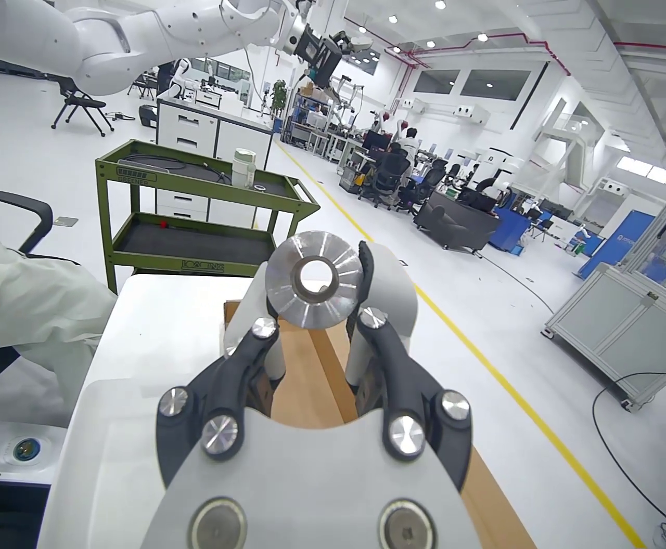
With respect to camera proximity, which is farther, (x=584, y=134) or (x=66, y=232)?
(x=584, y=134)

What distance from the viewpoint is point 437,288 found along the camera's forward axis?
2475 mm

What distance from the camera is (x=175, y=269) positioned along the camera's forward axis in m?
0.952

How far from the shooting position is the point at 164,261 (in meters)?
0.934

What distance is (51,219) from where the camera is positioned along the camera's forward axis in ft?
2.293

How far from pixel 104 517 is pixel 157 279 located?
488 mm

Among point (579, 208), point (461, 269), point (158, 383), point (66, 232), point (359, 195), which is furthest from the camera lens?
point (579, 208)

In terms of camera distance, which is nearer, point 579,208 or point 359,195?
point 359,195

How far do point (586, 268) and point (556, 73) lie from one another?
4360mm

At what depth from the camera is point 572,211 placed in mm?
6296

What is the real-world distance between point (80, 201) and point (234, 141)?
1335 millimetres

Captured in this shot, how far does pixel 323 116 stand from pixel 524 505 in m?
7.150

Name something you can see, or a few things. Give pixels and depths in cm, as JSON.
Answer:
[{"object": "green cart", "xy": [196, 207], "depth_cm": 192.6}]

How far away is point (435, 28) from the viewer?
18.041 ft

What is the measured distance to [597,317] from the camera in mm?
2061

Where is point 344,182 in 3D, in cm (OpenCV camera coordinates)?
(35.9, -158.7, 477.8)

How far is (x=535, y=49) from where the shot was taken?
4712mm

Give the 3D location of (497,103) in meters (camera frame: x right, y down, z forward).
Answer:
(4.321, -4.075, 5.909)
